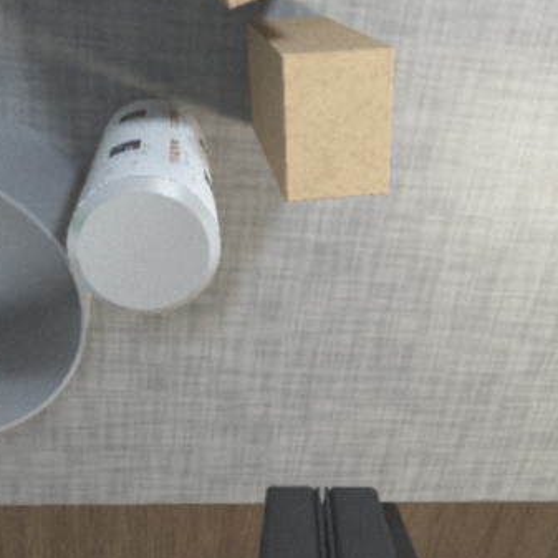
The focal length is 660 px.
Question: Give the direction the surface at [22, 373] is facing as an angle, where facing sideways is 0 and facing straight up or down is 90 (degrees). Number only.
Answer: 3

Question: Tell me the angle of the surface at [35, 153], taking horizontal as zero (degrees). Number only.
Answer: 87

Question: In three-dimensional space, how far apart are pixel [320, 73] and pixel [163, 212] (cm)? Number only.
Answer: 7.2

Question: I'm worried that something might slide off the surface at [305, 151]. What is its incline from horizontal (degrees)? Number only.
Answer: 0

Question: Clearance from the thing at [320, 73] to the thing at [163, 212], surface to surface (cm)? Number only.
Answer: 2.6

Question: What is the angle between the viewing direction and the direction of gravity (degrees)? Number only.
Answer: 28

